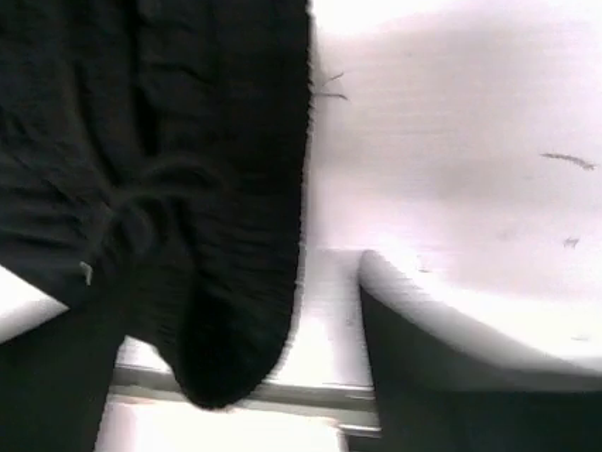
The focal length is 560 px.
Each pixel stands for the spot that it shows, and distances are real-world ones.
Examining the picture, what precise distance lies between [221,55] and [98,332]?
8.4 centimetres

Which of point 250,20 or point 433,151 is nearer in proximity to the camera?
point 250,20

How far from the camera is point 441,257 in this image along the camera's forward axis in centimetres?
21.4

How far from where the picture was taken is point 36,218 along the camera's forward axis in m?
0.203

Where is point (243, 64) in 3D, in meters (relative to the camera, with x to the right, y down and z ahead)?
(-0.017, -0.047, 0.158)

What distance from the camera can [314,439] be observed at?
1.115ft

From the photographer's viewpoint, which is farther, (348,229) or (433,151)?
(348,229)

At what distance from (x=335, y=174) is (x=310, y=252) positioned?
4.3cm

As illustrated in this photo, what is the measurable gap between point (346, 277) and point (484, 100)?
3.78 inches

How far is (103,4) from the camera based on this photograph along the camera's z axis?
0.490ft

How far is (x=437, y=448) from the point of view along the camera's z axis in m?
0.084

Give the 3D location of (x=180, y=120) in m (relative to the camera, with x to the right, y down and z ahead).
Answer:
(-0.038, -0.033, 0.170)

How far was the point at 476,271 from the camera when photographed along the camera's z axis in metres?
0.216

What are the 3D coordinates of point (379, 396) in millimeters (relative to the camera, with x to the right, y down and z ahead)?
(17, 37, 124)

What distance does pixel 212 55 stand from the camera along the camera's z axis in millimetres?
155

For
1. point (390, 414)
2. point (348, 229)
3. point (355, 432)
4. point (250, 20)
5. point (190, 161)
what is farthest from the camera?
point (355, 432)

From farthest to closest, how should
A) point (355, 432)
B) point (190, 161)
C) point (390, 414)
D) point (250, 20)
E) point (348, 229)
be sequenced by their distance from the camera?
point (355, 432) > point (348, 229) > point (190, 161) > point (250, 20) > point (390, 414)

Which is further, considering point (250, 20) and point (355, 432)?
point (355, 432)

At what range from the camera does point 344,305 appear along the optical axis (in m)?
0.245

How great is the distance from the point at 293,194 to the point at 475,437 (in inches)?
5.02

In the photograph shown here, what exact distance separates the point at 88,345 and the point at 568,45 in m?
0.140

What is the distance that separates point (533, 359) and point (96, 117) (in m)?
0.144

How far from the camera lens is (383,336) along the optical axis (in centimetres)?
11.8
